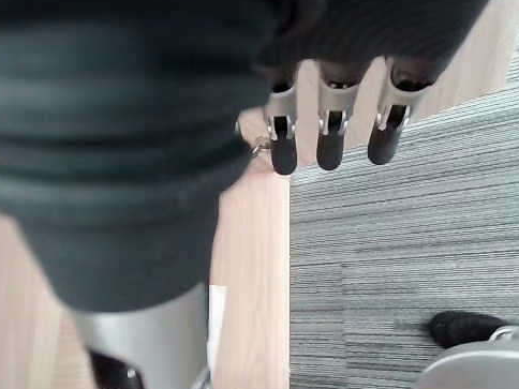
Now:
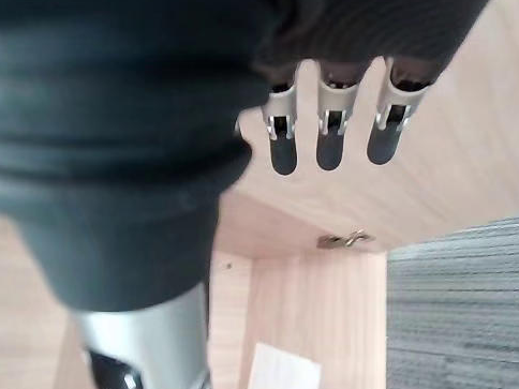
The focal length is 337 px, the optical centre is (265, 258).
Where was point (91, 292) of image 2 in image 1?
on the gripper
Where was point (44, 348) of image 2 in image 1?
out of view
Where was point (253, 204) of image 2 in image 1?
hidden
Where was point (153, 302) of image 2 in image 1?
on the gripper
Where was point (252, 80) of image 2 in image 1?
on the gripper
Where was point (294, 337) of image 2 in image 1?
hidden
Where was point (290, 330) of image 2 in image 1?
hidden
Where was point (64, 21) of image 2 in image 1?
on the gripper
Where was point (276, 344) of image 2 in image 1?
hidden
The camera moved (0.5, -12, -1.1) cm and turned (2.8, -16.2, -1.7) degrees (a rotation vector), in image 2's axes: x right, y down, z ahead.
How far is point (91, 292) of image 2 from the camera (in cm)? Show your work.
Match in image 1: it moves with the camera, so can't triangulate
Depth ~ 6.1 cm
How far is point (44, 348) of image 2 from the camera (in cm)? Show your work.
Match in image 1: out of view, so can't triangulate
Depth ~ 50.1 cm
